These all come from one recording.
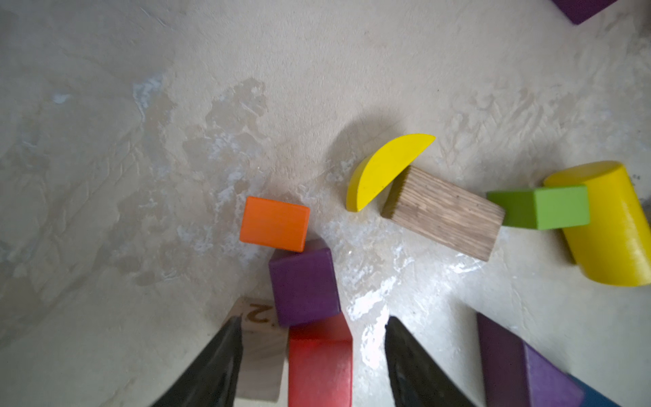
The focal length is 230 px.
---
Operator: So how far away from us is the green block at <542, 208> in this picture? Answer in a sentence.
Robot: I'd say 109 mm.
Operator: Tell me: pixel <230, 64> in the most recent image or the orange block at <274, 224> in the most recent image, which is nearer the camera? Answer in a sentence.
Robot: It's the orange block at <274, 224> in the most recent image.
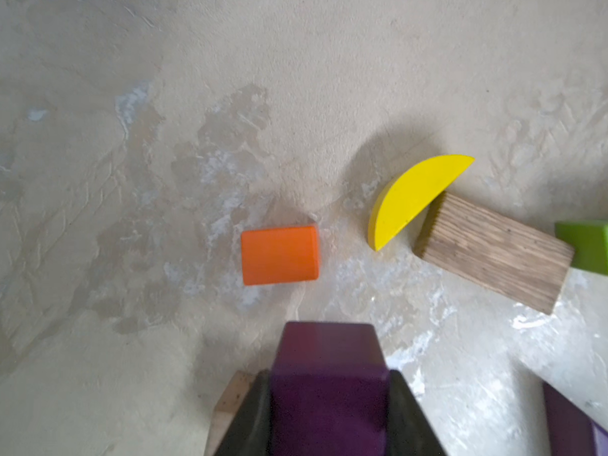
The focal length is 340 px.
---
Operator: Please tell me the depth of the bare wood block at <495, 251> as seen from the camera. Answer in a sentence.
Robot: It's about 132 mm away.
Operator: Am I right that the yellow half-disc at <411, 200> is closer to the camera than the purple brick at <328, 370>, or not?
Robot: no
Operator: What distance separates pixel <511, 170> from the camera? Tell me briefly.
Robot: Somewhere near 142 mm.
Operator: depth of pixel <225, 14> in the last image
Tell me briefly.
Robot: Roughly 148 mm from the viewpoint.
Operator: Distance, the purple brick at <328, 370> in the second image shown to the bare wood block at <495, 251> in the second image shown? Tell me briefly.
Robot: Approximately 89 mm.
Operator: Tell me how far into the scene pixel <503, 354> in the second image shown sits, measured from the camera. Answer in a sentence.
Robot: The camera is 151 mm from pixel <503, 354> in the second image shown.
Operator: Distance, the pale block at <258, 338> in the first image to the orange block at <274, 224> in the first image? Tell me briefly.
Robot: About 45 mm apart.
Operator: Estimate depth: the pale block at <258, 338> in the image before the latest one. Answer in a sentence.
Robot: I'd say 96 mm.
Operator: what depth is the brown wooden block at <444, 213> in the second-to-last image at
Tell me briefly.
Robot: About 117 mm from the camera.
